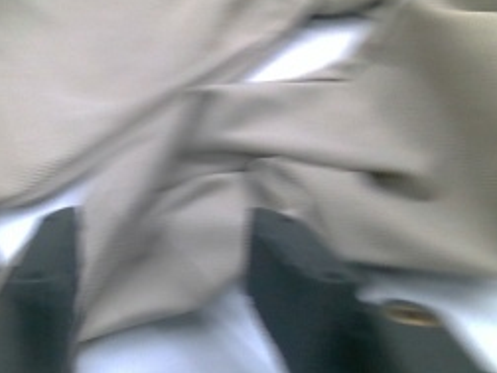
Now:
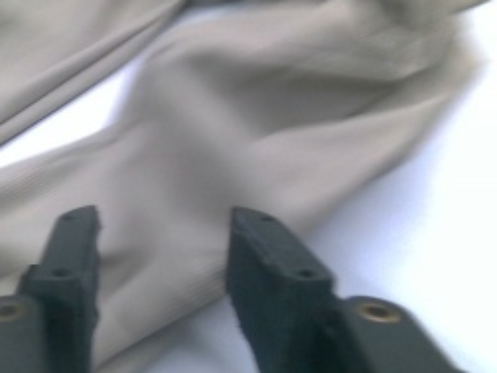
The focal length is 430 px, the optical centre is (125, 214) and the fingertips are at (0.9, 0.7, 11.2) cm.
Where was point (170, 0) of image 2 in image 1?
[287, 17]
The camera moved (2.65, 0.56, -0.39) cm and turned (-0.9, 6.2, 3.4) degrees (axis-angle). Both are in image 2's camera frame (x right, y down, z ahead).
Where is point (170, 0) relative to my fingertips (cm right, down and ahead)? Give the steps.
Match in image 1: (287, 17)
Lens distortion: small
Without the rotation = (287, 17) rotated by (0.9, -6.2, -3.4) degrees = (225, 8)
Disparity in x = 225 - 170 = 55 px
Pixels from centre = 225 - 125 = 100 px
Depth = (focal length * move right - pixels from centre * move ahead) / disparity = (430 * 2.65 - 100 * (-0.39)) / 55 = (1139.5 - (-39)) / 55 = 1178.5 / 55 = 21.4 cm
Right of the camera = (x - centre x) * depth / focal length = (170 - 125) * 21.4 / 430 = 2.2 cm
Down from the camera = (y - centre y) * depth / focal length = (0 - 214) * 21.4 / 430 = -10.7 cm
Offset = (right, down, depth) - fingertips = (2.2, -10.7, 21.4) - (0.9, 0.7, 11.2) = (1.3, -11.4, 10.2) cm
Is that point where the fingertips would close? no
